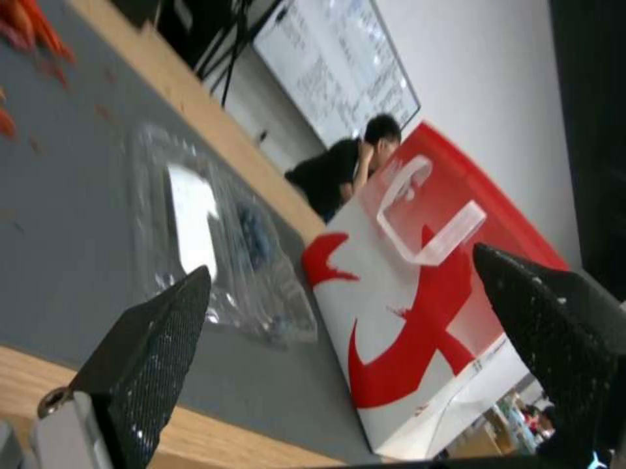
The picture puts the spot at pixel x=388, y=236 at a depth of 441 millimetres.
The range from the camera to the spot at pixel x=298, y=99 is 2779 millimetres.
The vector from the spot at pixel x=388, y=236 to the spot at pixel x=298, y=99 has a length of 2515 millimetres.
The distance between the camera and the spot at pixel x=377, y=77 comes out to 2894 millimetres.
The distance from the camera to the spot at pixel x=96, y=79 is 362 millimetres.
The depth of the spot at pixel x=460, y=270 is 406 millimetres.
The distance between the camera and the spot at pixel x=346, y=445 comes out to 354 millimetres.
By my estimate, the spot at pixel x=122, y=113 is 366 millimetres from the camera.
